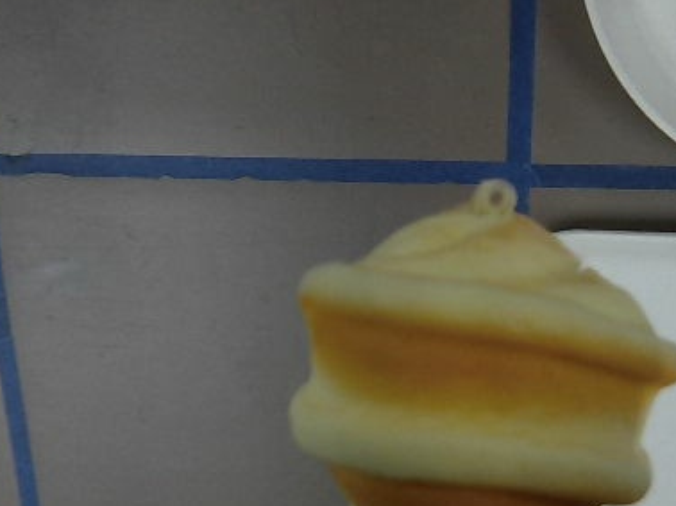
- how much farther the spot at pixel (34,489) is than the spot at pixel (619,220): 0.094 m
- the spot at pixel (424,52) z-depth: 0.333 m
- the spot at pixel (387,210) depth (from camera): 0.355 m
